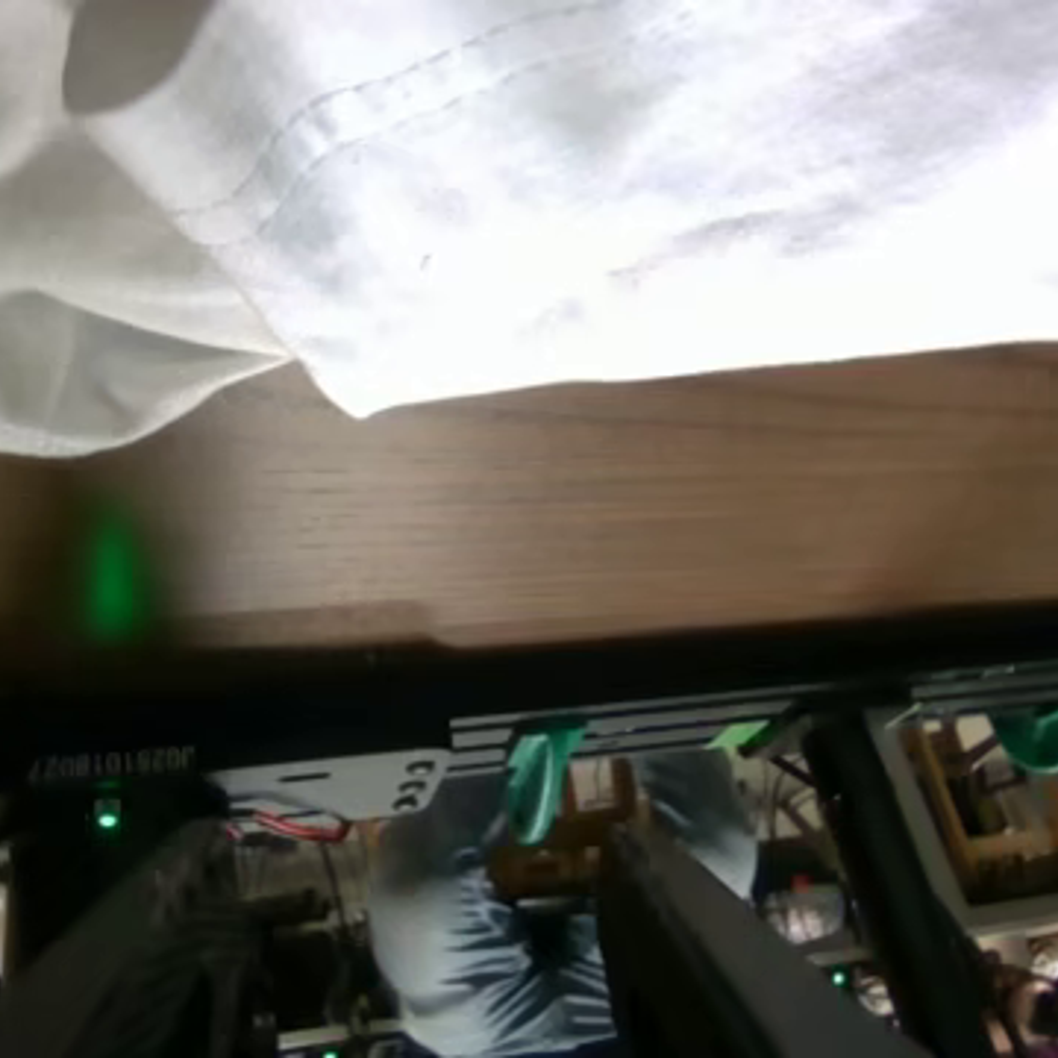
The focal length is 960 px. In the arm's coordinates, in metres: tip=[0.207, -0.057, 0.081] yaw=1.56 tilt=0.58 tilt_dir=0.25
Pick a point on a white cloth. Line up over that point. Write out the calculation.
White cloth: pixel (398, 263)
Where the gripper would land: (341, 406)
Error right in the picture ≈ 0.008 m
Error up in the picture ≈ 0.024 m
Picture right, in the arm's axes = (cos(yaw), sin(yaw)) = (cos(1.56), sin(1.56)) = (0.011, 1.000)
Picture up, in the arm's axes = (-sin(yaw), cos(yaw)) = (-1.000, 0.011)
Move = error right × picture right + error up × picture up = 0.008 × (0.011, 1.000) + 0.024 × (-1.000, 0.011) = (-0.024, 0.008) m
Goal = tip + move = (0.207, -0.057) + (-0.024, 0.008) = (0.183, -0.049) m
Distance to move = √((-0.024)² + 0.008²) = 0.025 m
Lined up to begin with (within 0.02 m)? 0.025 ≥ 0.02, so no
